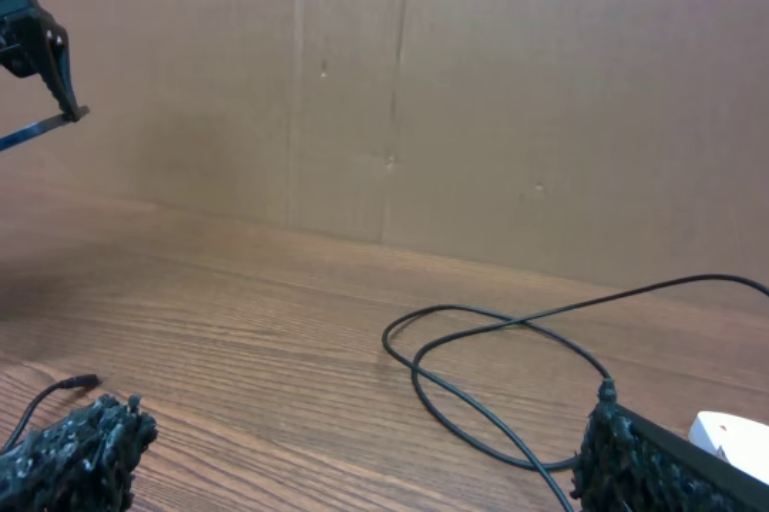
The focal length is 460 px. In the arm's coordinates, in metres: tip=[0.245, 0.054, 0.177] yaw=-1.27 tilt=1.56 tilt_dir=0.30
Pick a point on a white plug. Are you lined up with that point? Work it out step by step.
White plug: at (734, 438)
Going straight down, the gripper lands: below the picture
Gap right in the picture: about 0.270 m
Gap up in the picture: about 0.166 m
Picture right, in the arm's axes = (cos(yaw), sin(yaw)) = (cos(-1.27), sin(-1.27)) = (0.296, -0.955)
Picture up, in the arm's axes = (-sin(yaw), cos(yaw)) = (0.955, 0.296)
Move = gap right * picture right + gap up * picture up = 0.270 * (0.296, -0.955) + 0.166 * (0.955, 0.296) = (0.238, -0.209) m
Target = tip + move = (0.245, 0.054) + (0.238, -0.209) = (0.483, -0.155) m
Length of the move = sqrt(0.238^2 + (-0.209)^2) = 0.317 m
Lined up (within 0.02 m)? 0.317 >= 0.02, so no
